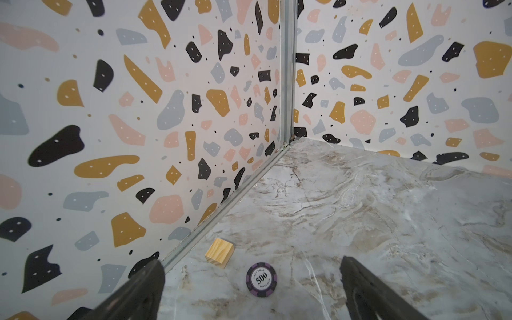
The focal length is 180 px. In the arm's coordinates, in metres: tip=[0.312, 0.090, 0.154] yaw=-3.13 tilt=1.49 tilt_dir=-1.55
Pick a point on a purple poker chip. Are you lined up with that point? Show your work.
Purple poker chip: at (261, 279)
Where the gripper would land if it went straight down: below the picture
Offset right in the picture ~ 0.004 m
Offset up in the picture ~ 0.074 m
Picture right, in the arm's axes = (cos(yaw), sin(yaw)) = (cos(-3.13), sin(-3.13)) = (-1.000, -0.012)
Picture up, in the arm's axes = (-sin(yaw), cos(yaw)) = (0.012, -1.000)
Move = offset right * picture right + offset up * picture up = 0.004 * (-1.000, -0.012) + 0.074 * (0.012, -1.000) = (-0.003, -0.074) m
Target = tip + move = (0.312, 0.090) + (-0.003, -0.074) = (0.309, 0.016) m
Length of the move = sqrt((-0.003)**2 + (-0.074)**2) = 0.074 m
Lined up (within 0.02 m)? 0.074 >= 0.02, so no
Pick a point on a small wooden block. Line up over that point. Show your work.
Small wooden block: at (220, 252)
Where the gripper would land if it went straight down: below the picture
Offset right in the picture ~ -0.053 m
Offset up in the picture ~ 0.106 m
Picture right, in the arm's axes = (cos(yaw), sin(yaw)) = (cos(-3.13), sin(-3.13)) = (-1.000, -0.012)
Picture up, in the arm's axes = (-sin(yaw), cos(yaw)) = (0.012, -1.000)
Move = offset right * picture right + offset up * picture up = -0.053 * (-1.000, -0.012) + 0.106 * (0.012, -1.000) = (0.054, -0.105) m
Target = tip + move = (0.312, 0.090) + (0.054, -0.105) = (0.366, -0.015) m
Length of the move = sqrt(0.054**2 + (-0.105)**2) = 0.118 m
Already lined up (within 0.02 m)? 0.118 >= 0.02, so no
